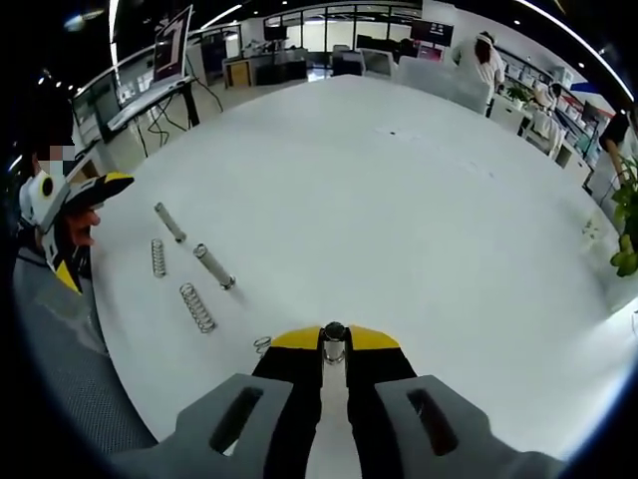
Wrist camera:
Of the spot at pixel (319,102) and the spot at pixel (332,411), the shallower in depth is the spot at pixel (332,411).
The Euclidean distance from the spot at pixel (271,64) to the spot at pixel (435,111) measures 4.545 m.
A string stretched from the spot at pixel (319,102) to the spot at pixel (384,127) would measure 0.234 m.
As for the spot at pixel (384,127) and the spot at pixel (271,64), the farther away is the spot at pixel (271,64).
The camera depth at the spot at pixel (435,111) is 0.548 m.
From the spot at pixel (332,411) to the spot at pixel (445,378) it is 0.097 m.
